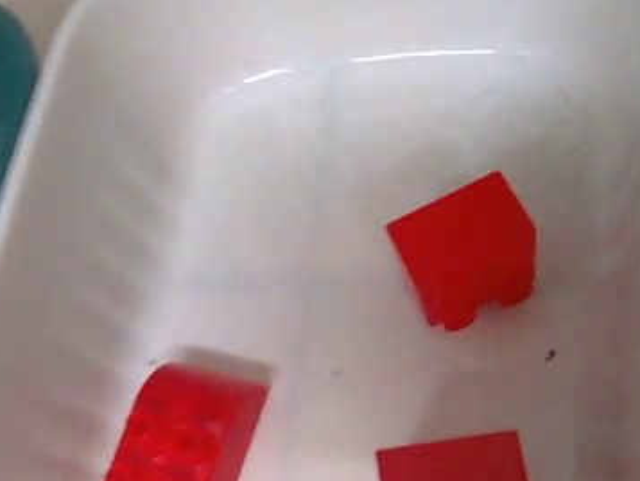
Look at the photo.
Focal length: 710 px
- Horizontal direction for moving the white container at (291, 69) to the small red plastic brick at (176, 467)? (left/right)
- Left.
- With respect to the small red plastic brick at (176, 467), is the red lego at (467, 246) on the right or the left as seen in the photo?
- Right.
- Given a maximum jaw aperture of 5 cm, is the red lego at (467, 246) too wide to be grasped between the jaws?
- Nope.
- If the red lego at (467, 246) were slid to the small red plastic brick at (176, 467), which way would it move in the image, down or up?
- Down.
